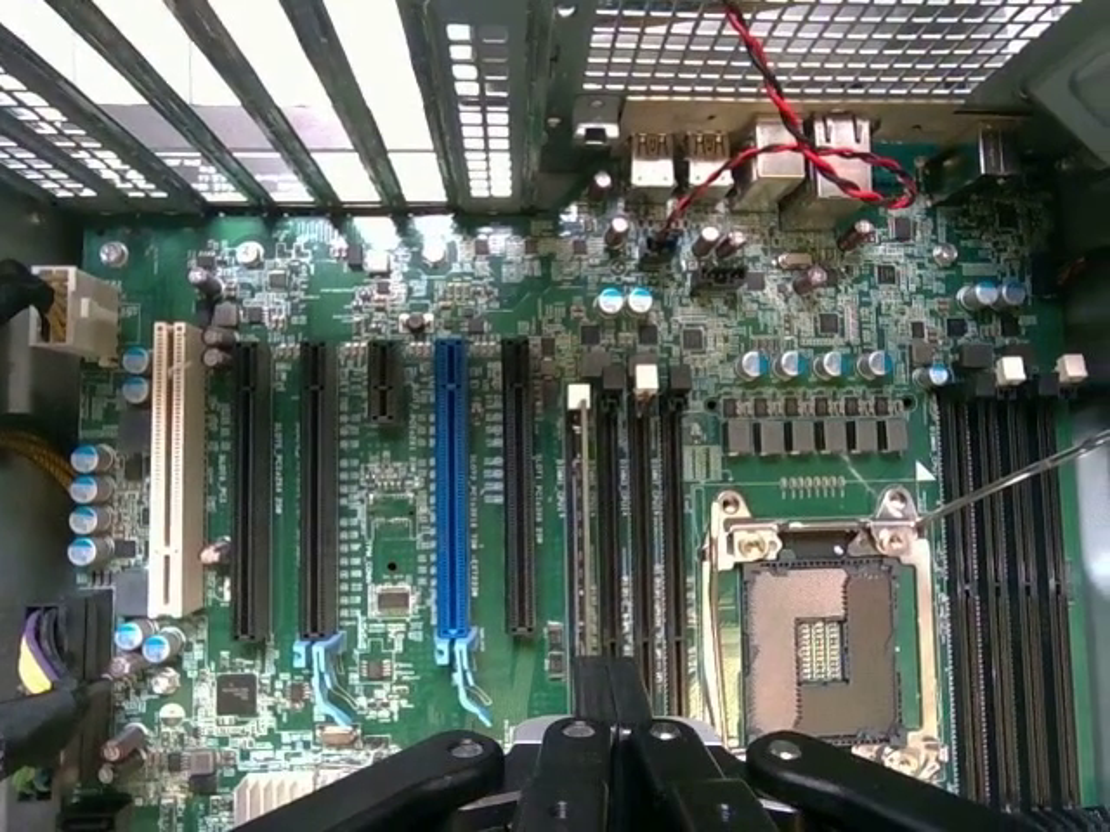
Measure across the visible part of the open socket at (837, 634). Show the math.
True size ≈ 7.7 cm
Edge pixels: (703, 637), (935, 633)
Size in the image = √((935 − 703)² + (637 − 633)²) = 232 px
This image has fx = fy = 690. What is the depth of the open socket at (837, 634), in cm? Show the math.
Distance = focal length × true size ÷ size in the image = 690 × 7.7 ÷ 232 = 22.9 cm
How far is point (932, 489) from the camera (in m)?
0.22
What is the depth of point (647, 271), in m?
0.22
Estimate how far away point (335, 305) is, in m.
0.22
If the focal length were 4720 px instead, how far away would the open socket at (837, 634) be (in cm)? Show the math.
Distance = focal length × true size ÷ size in the image = 4720 × 7.7 ÷ 232 = 156.7 cm
